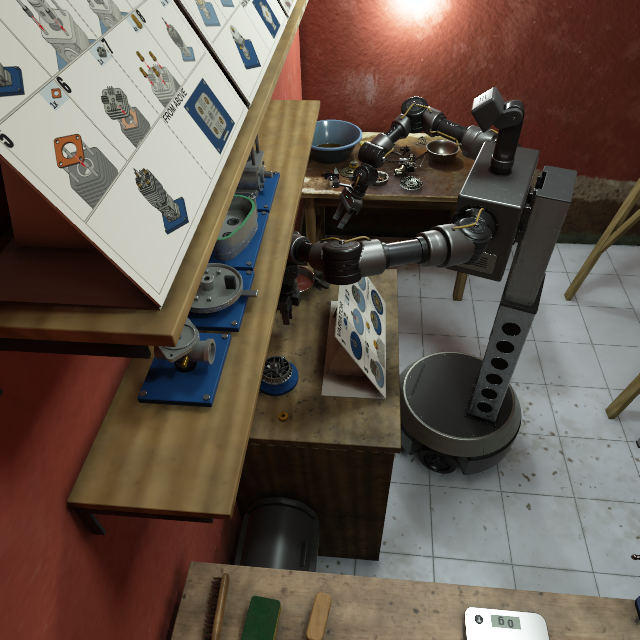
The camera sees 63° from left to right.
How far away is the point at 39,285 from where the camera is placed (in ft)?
1.64

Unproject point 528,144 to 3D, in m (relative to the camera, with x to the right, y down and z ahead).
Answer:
(1.210, -1.019, 3.033)

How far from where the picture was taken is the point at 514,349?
1.84 metres

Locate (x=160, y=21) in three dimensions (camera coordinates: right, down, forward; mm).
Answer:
(-192, -359, 629)

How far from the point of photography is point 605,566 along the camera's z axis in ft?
6.54

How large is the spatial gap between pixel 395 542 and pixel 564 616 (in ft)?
3.33

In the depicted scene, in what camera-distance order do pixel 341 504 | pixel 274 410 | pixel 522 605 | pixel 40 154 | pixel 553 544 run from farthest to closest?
pixel 553 544 → pixel 341 504 → pixel 274 410 → pixel 522 605 → pixel 40 154

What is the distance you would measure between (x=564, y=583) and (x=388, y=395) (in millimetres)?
1104

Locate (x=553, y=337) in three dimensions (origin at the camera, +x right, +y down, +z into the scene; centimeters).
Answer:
(126.7, 9.5, 283.6)

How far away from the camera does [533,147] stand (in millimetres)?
3043

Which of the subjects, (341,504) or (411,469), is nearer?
(341,504)

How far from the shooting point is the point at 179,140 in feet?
1.91

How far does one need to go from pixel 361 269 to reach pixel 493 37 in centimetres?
203.7

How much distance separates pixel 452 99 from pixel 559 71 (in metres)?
0.55

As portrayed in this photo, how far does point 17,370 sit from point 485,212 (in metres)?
1.23

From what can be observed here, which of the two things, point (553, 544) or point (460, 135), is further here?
point (553, 544)

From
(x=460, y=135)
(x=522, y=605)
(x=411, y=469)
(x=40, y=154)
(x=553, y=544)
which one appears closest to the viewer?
(x=40, y=154)

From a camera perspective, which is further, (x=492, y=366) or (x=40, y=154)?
(x=492, y=366)

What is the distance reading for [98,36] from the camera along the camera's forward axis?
0.52 m

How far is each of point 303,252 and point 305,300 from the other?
496 mm

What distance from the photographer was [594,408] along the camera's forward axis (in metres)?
2.50

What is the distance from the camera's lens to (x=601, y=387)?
2.59 m

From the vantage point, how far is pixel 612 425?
243.5 centimetres
